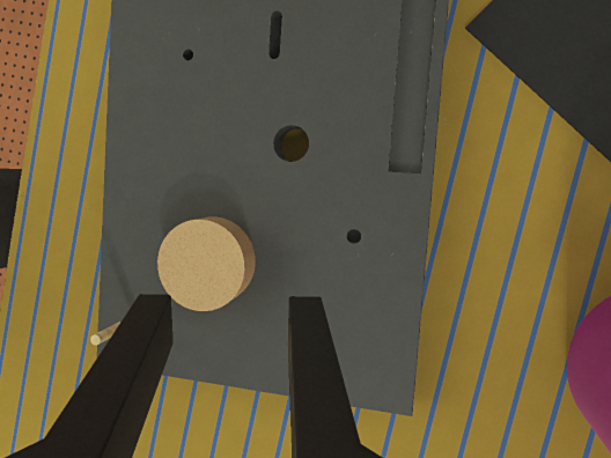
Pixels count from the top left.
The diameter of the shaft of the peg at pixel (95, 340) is 5mm.
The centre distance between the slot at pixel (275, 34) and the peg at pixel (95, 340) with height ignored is 163mm.
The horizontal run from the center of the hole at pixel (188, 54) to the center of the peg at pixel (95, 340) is 141mm.
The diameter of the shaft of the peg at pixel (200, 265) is 44mm.
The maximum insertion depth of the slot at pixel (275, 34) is 9mm.
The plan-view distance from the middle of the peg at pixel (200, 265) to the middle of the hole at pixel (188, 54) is 105mm.
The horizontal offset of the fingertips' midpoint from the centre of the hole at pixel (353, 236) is 18mm.
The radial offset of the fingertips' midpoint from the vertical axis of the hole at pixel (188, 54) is 118mm.
